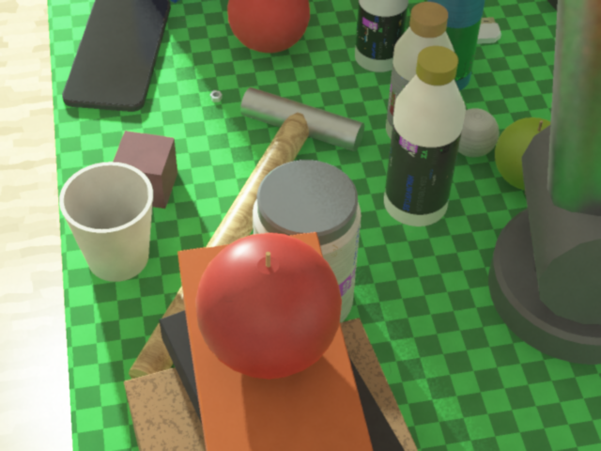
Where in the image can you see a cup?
(109,208)

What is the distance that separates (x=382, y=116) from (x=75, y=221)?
30.6 cm

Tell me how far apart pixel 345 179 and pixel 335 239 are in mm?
47

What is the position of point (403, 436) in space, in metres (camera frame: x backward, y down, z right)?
(-0.674, 0.134, 0.065)

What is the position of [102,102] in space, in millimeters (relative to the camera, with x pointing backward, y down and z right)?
(-970, -112, -181)

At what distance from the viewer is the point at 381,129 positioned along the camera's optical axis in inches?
38.03

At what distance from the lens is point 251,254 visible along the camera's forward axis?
0.571 metres

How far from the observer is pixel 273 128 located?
0.965 metres

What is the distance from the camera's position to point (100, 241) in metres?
0.800

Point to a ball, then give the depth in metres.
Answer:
(478,133), 0.914 metres

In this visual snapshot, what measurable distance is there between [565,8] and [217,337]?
0.277 metres

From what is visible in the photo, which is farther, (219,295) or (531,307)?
(531,307)

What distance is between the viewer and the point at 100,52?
101.3 cm

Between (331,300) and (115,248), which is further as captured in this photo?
(115,248)

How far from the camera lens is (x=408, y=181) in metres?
0.856

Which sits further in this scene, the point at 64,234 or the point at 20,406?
the point at 20,406

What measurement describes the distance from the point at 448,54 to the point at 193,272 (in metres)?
0.270

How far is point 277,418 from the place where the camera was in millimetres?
591

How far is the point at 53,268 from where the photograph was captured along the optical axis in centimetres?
199.3
